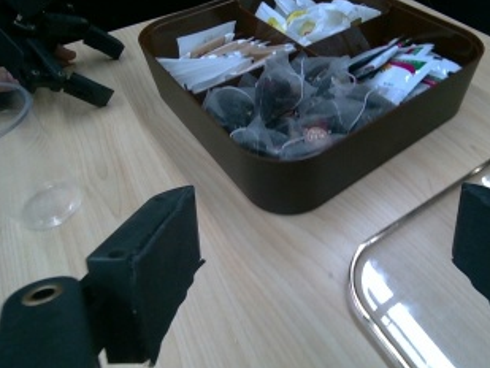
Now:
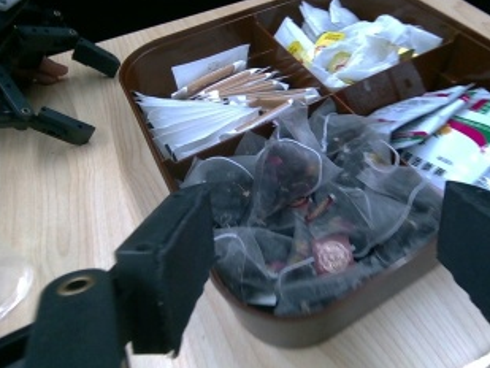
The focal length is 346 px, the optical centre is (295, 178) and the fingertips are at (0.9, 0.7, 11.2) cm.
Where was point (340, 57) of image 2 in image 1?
[307, 26]
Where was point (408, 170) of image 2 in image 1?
[363, 86]
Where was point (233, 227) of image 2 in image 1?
[245, 126]
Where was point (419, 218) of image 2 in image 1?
[373, 112]
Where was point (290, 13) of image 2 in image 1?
out of view
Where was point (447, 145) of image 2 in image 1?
[389, 75]
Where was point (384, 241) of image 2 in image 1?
[350, 128]
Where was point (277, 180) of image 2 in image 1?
[272, 97]
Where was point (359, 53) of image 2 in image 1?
[320, 22]
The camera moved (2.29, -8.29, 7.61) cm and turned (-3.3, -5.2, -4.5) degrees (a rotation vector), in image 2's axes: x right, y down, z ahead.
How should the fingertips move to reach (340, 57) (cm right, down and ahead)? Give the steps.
In image 1: (307, 26)
Lens distortion: small
Corrected for the turn = (307, 26) rotated by (3.3, 5.2, 4.5) degrees = (353, 3)
Shift in y = 3 − 57 = -54 px
Pixels from centre = 3 − 178 = -175 px
Depth = (focal length × move down − pixels from centre × move ahead) ÷ shift = (346 × (-8.29) − (-175) × 7.61) ÷ (-54) = (-2868.34 − (-1331.75)) ÷ (-54) = -1536.59 ÷ (-54) = 28.5 cm
Right of the camera = (x − centre x) × depth ÷ focal length = (340 − 295) × 28.5 ÷ 346 = 3.7 cm
Down from the camera = (y − centre y) × depth ÷ focal length = (57 − 178) × 28.5 ÷ 346 = -10.0 cm
Offset = (right, down, depth) − fingertips = (3.7, -10.0, 28.5) − (0.9, 0.7, 11.2) = (2.8, -10.7, 17.3) cm
Between the fingers? no
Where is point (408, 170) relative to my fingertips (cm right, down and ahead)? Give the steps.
In image 1: (363, 86)
Lens distortion: small
Corrected for the turn = (363, 86) rotated by (3.3, 5.2, 4.5) degrees = (406, 69)
Shift in y = 69 − 170 = -101 px
Pixels from centre = 69 − 178 = -109 px
Depth = (focal length × move down − pixels from centre × move ahead) ÷ shift = (346 × (-8.29) − (-109) × 7.61) ÷ (-101) = (-2868.34 − (-829.49)) ÷ (-101) = -2038.85 ÷ (-101) = 20.2 cm
Right of the camera = (x − centre x) × depth ÷ focal length = (408 − 295) × 20.2 ÷ 346 = 6.6 cm
Down from the camera = (y − centre y) × depth ÷ focal length = (170 − 178) × 20.2 ÷ 346 = -0.5 cm
Offset = (right, down, depth) − fingertips = (6.6, -0.5, 20.2) − (0.9, 0.7, 11.2) = (5.7, -1.2, 9.0) cm
Between the fingers? no
